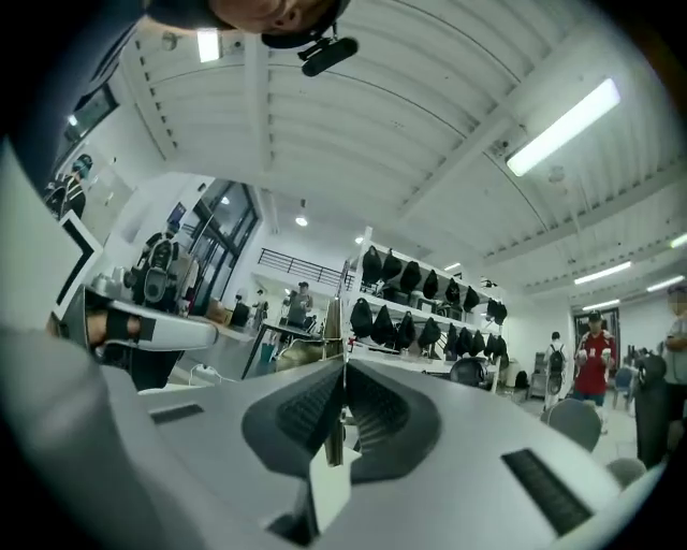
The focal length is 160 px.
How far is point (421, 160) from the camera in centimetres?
140.6

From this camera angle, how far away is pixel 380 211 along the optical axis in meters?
2.171

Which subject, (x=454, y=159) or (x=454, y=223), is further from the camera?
(x=454, y=223)

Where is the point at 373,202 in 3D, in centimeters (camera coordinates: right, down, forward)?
(38.5, -104.4, 214.6)

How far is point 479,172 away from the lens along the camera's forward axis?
125.3 centimetres

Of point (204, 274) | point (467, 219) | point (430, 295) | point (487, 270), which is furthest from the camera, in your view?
point (204, 274)

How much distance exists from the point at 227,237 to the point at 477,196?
20.529ft

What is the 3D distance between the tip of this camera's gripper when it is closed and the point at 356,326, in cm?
91.8

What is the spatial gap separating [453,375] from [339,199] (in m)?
2.204

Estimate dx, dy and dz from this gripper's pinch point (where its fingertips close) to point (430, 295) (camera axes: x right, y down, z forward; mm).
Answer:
(725, 113, 1157)

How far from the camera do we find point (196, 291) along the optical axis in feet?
11.972

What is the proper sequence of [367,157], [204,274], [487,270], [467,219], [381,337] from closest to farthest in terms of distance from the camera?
[381,337] < [367,157] < [467,219] < [487,270] < [204,274]

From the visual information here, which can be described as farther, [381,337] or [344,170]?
[344,170]

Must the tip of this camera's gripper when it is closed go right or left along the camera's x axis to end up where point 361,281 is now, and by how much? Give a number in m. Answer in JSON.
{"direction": "right", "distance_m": 0.117}

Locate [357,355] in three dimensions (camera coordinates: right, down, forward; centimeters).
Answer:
(8.9, 57.3, 110.4)

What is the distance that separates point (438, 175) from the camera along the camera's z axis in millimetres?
1397

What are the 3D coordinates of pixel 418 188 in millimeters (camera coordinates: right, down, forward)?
(892, -1085, 1753)

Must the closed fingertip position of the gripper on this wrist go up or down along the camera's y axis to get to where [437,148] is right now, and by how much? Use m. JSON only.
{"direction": "up", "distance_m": 1.317}

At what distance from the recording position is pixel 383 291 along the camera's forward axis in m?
1.388

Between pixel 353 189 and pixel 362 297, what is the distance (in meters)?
1.618

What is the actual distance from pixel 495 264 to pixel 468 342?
205.9 centimetres

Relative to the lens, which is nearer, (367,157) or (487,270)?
(367,157)

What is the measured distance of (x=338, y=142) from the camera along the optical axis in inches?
56.57

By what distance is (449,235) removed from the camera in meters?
2.370

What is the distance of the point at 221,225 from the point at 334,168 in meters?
4.374

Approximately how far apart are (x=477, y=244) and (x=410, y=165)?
1854 mm

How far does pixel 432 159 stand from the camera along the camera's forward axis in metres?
1.352
